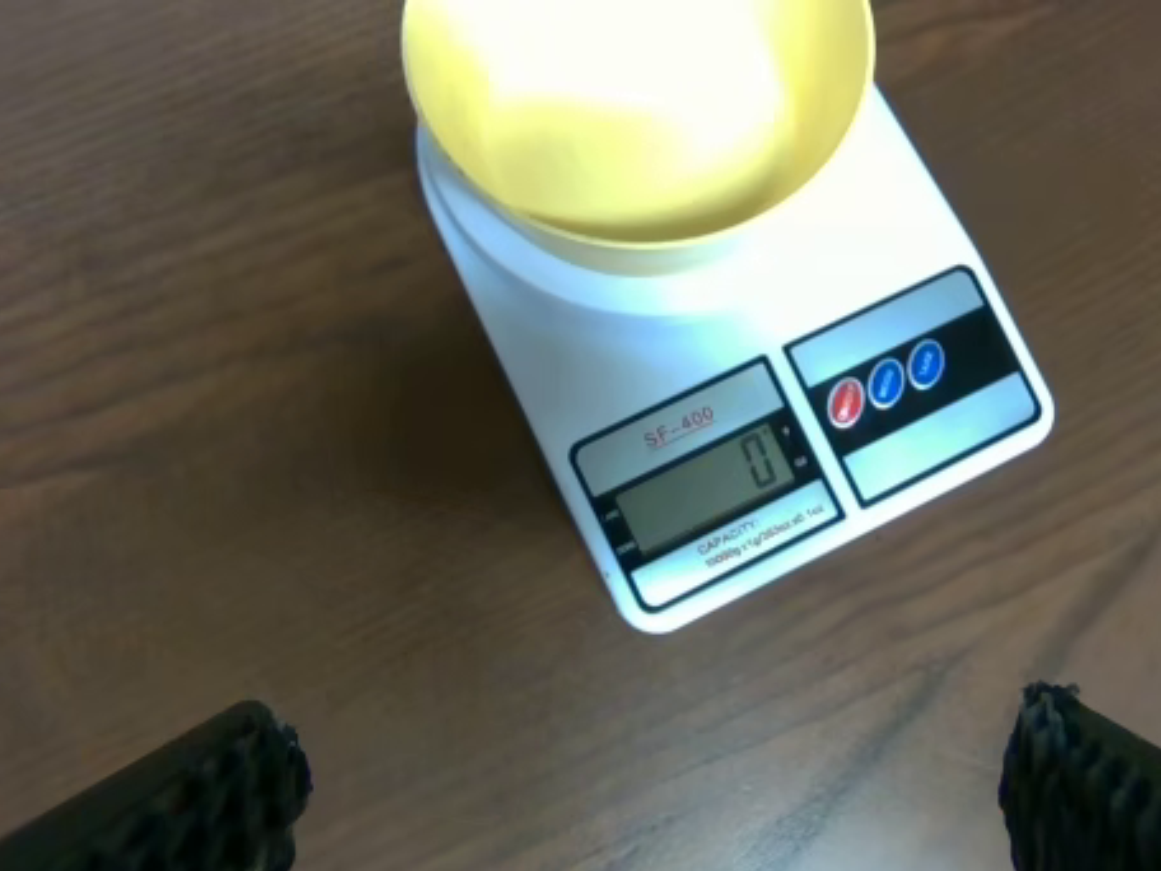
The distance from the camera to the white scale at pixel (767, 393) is 10.0 in.
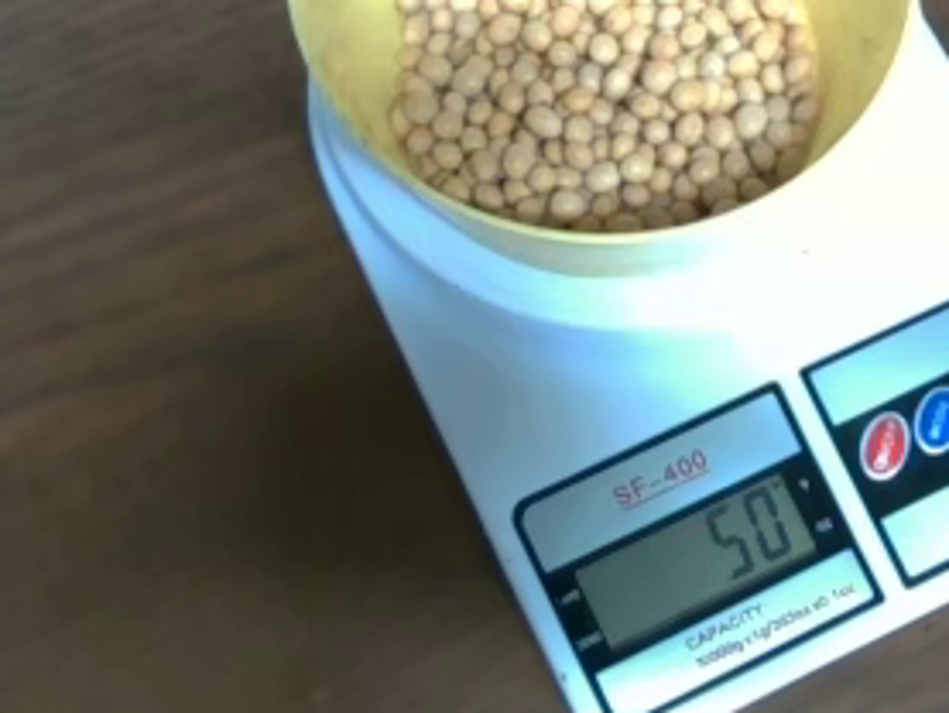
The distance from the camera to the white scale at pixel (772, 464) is 9.9 in.
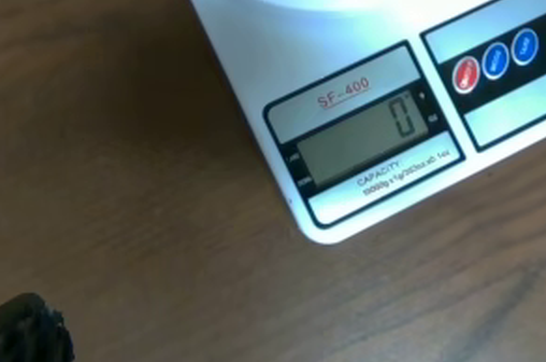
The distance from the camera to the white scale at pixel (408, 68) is 10.0 in.
